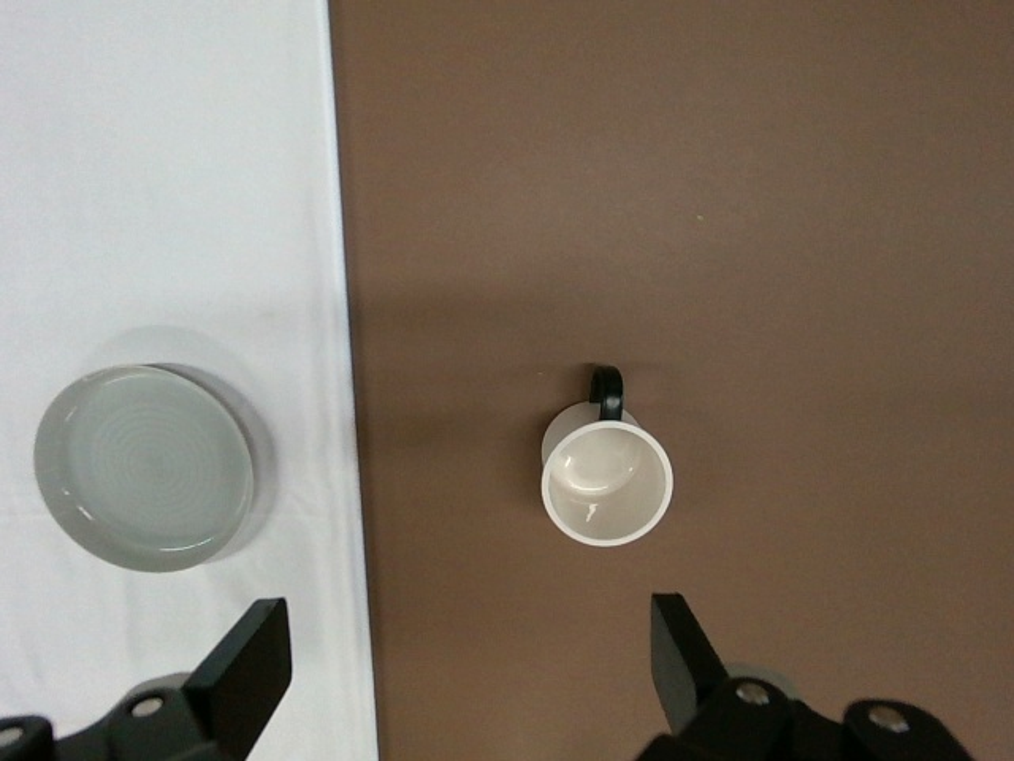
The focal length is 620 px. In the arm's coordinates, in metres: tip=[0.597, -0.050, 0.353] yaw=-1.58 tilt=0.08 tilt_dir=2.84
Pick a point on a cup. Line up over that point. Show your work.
Cup: at (607, 471)
Going straight down, the gripper lands at: (503, 373)
Error right in the image ≈ 0.088 m
Error up in the image ≈ -0.085 m
Image right, in the arm's axes = (cos(yaw), sin(yaw)) = (cos(-1.58), sin(-1.58)) = (-0.009, -1.000)
Image up, in the arm's axes = (-sin(yaw), cos(yaw)) = (1.000, -0.009)
Move = error right × image right + error up × image up = 0.088 × (-0.009, -1.000) + (-0.085) × (1.000, -0.009) = (-0.086, -0.087) m
Goal = tip + move = (0.597, -0.050) + (-0.086, -0.087) = (0.511, -0.137) m
Length of the move = √((-0.086)² + (-0.087)²) = 0.122 m
Lined up already (within 0.02 m)? 0.122 ≥ 0.02, so no
